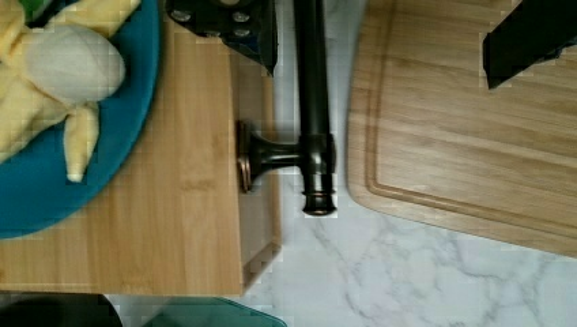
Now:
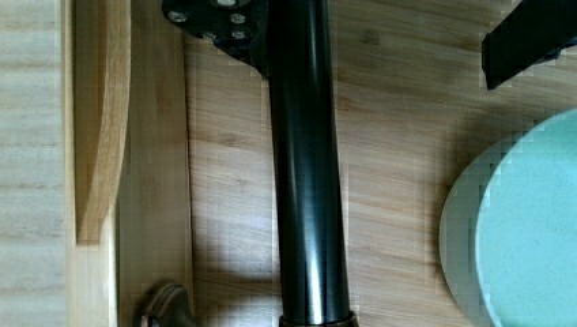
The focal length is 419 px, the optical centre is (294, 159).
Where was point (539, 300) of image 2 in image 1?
out of view
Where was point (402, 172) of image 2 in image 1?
out of view
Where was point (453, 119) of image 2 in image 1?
out of view
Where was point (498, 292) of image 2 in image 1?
out of view
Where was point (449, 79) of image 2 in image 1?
out of view
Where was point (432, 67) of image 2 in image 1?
out of view
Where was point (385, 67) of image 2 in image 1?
out of view
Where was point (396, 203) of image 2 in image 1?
out of view
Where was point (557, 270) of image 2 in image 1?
out of view
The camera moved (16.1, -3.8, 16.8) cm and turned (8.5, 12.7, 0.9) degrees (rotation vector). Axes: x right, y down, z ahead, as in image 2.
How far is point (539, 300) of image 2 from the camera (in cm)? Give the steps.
In image 1: out of view, so can't triangulate
Depth by eye ≈ 20.7 cm
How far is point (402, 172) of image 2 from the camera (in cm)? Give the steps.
In image 1: out of view, so can't triangulate
Depth by eye ≈ 21.4 cm
